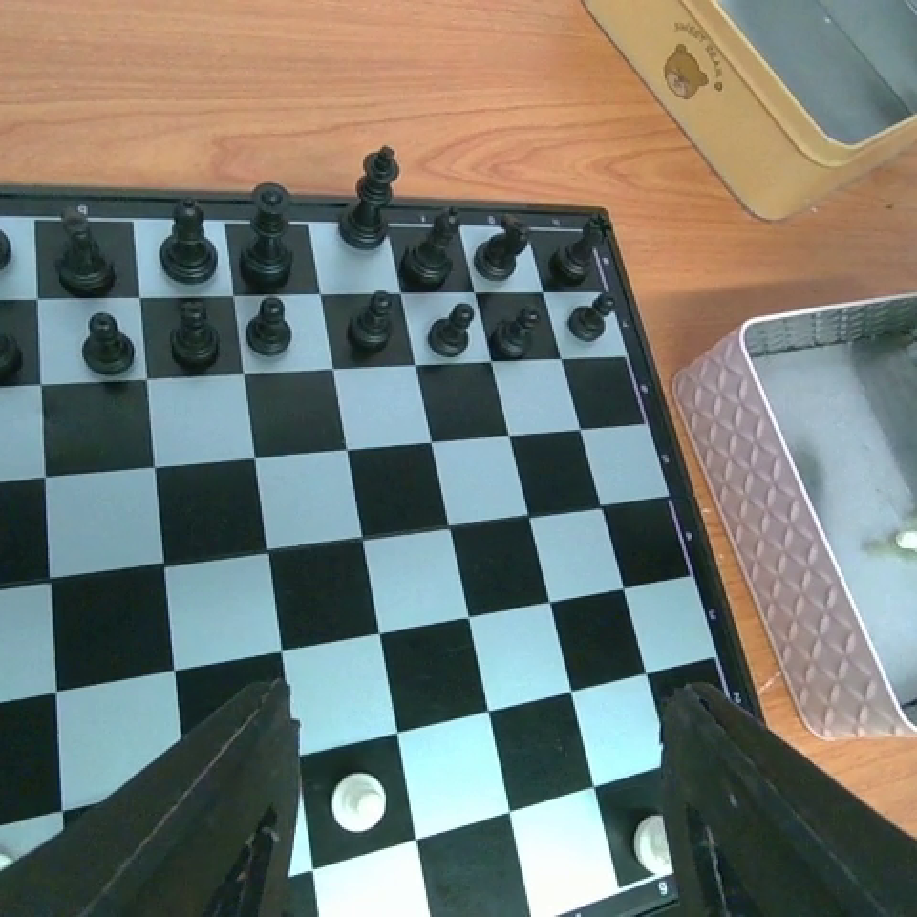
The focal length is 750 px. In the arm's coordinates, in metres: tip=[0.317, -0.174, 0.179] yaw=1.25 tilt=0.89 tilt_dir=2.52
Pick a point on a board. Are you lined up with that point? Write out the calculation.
Board: at (453, 545)
Spot straight below the gripper: (315, 760)
Gap right in the image ≈ 0.043 m
Gap up in the image ≈ 0.071 m
Image right, in the arm's axes = (cos(yaw), sin(yaw)) = (cos(1.25), sin(1.25)) = (0.315, 0.949)
Image up, in the arm's axes = (-sin(yaw), cos(yaw)) = (-0.949, 0.315)
Move = gap right × image right + gap up × image up = 0.043 × (0.315, 0.949) + 0.071 × (-0.949, 0.315) = (-0.054, 0.063) m
Target = tip + move = (0.317, -0.174) + (-0.054, 0.063) = (0.263, -0.111) m
Distance to move = √((-0.054)² + 0.063²) = 0.083 m
Lined up (within 0.02 m)? 0.083 ≥ 0.02, so no
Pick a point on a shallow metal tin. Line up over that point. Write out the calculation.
Shallow metal tin: at (828, 447)
Spot straight below the gripper: (315, 760)
Gap right in the image ≈ 0.235 m
Gap up in the image ≈ 0.141 m
Image right, in the arm's axes = (cos(yaw), sin(yaw)) = (cos(1.25), sin(1.25)) = (0.315, 0.949)
Image up, in the arm's axes = (-sin(yaw), cos(yaw)) = (-0.949, 0.315)
Move = gap right × image right + gap up × image up = 0.235 × (0.315, 0.949) + 0.141 × (-0.949, 0.315) = (-0.060, 0.267) m
Target = tip + move = (0.317, -0.174) + (-0.060, 0.267) = (0.257, 0.093) m
Distance to move = √((-0.060)² + 0.267²) = 0.274 m
Lined up already (within 0.02 m)? 0.274 ≥ 0.02, so no
